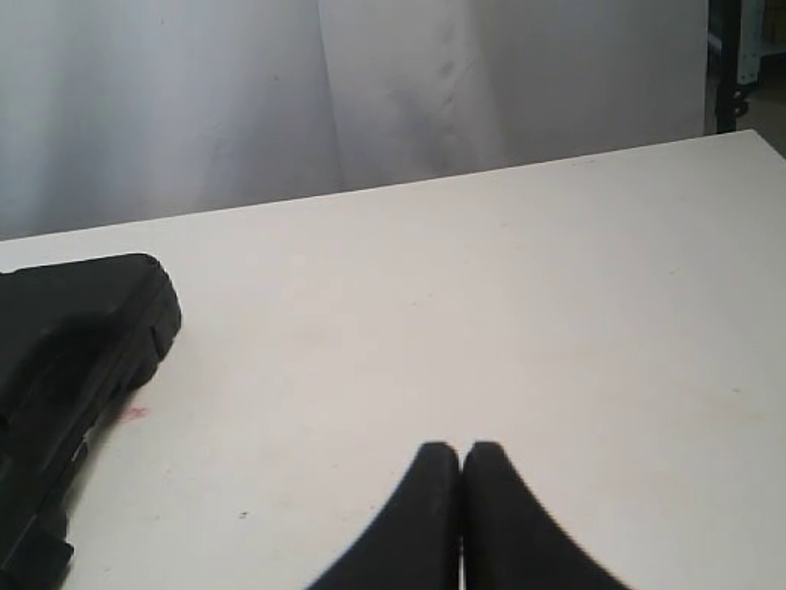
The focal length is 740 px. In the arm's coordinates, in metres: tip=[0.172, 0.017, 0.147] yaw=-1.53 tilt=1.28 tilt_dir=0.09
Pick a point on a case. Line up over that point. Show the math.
Case: at (44, 393)
Going straight down, the gripper lands: below the image
Offset right in the image: about -0.246 m
Offset up in the image: about 0.236 m
Image right, in the arm's axes = (cos(yaw), sin(yaw)) = (cos(-1.53), sin(-1.53)) = (0.041, -0.999)
Image up, in the arm's axes = (-sin(yaw), cos(yaw)) = (0.999, 0.041)
Move = offset right * image right + offset up * image up = -0.246 * (0.041, -0.999) + 0.236 * (0.999, 0.041) = (0.226, 0.255) m
New position = tip + move = (0.172, 0.017) + (0.226, 0.255) = (0.398, 0.272) m
Distance to move = sqrt(0.226^2 + 0.255^2) = 0.341 m
Lined up to begin with (within 0.02 m)? 0.341 >= 0.02, so no
